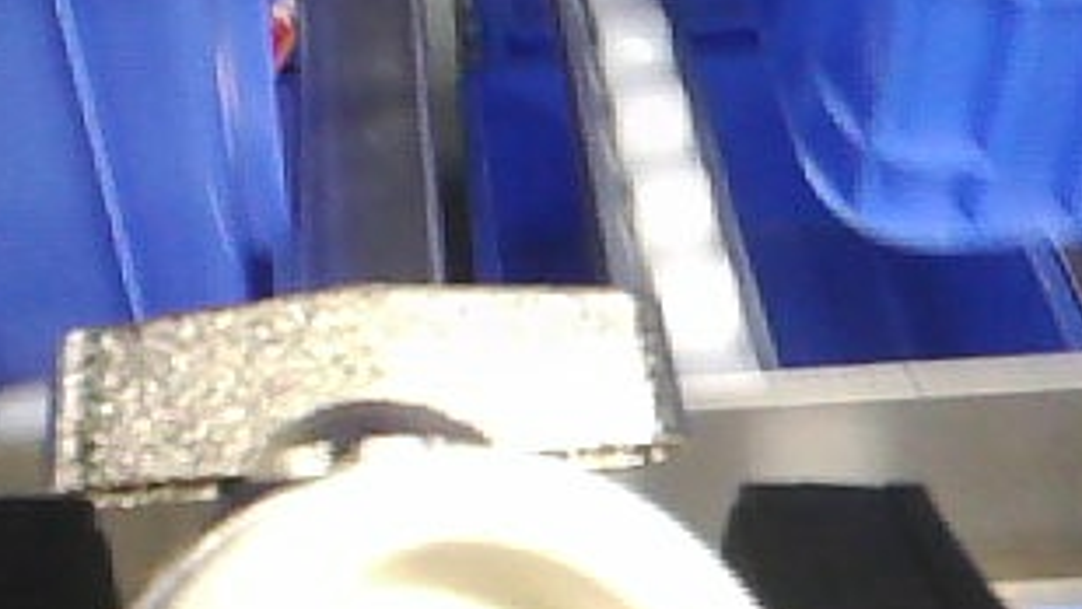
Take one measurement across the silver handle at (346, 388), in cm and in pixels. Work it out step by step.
Physical size ≈ 4.6 cm
Opposite edges: (55, 409), (663, 366)
Size in pixels = sqrt((663 - 55)^2 + (409 - 366)^2) = 610 px
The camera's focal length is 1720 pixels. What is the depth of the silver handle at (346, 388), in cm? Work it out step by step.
Distance = focal length * physical size / size in pixels = 1720 * 4.6 / 610 = 13.0 cm
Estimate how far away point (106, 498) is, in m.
0.123
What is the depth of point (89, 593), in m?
0.106
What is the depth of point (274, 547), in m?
0.096
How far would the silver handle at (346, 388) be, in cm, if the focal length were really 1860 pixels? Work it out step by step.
Distance = focal length * physical size / size in pixels = 1860 * 4.6 / 610 = 14.0 cm
